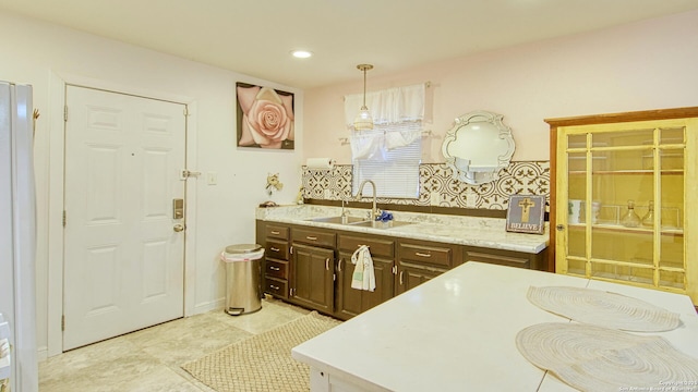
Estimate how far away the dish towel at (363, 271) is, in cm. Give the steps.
Edges: (363, 244), (363, 290)
Real size ≈ 36.4 cm
Apparent size = 290 − 244 = 46 px
Focal length ≈ 380 px
Distance = focal length × real size ÷ apparent size = 380 × 36.4 ÷ 46 = 300.7 cm
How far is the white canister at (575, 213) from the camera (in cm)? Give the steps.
Edges: (576, 199), (576, 224)
Real size ≈ 15.8 cm
Apparent size = 224 − 199 = 25 px
Distance = focal length × real size ÷ apparent size = 380 × 15.8 ÷ 25 = 240.2 cm
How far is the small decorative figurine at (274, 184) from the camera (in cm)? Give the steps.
Edges: (271, 173), (271, 196)
Real size ≈ 24.6 cm
Apparent size = 196 − 173 = 23 px
Distance = focal length × real size ÷ apparent size = 380 × 24.6 ÷ 23 = 406.4 cm
